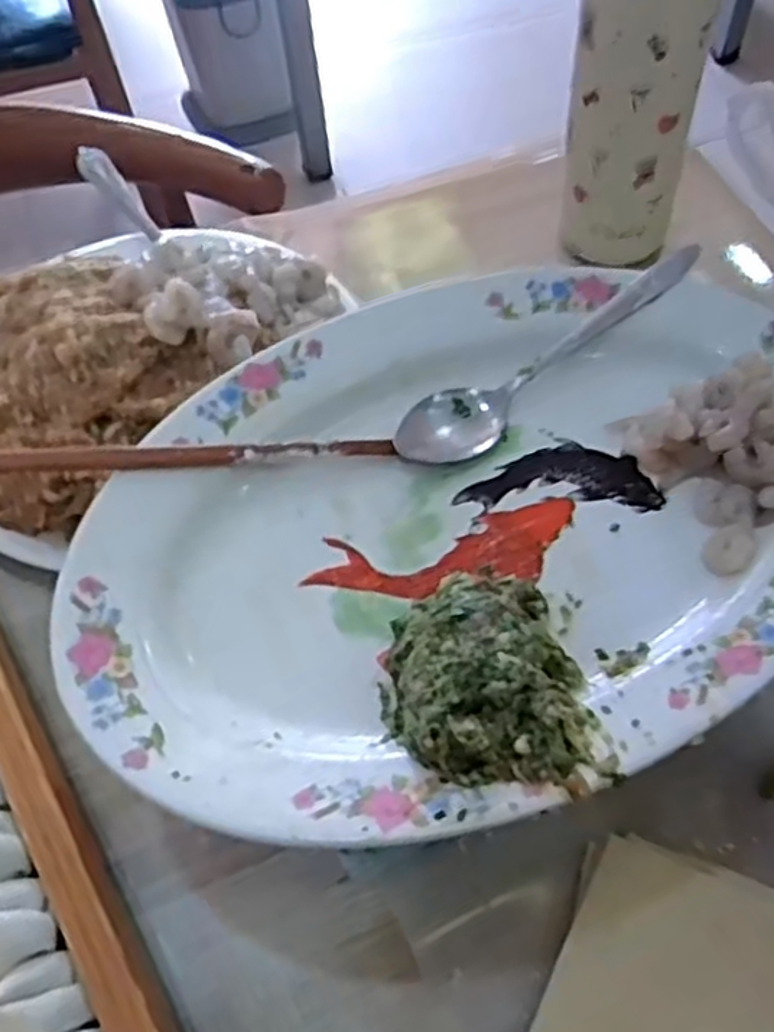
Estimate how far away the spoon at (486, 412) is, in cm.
43.1
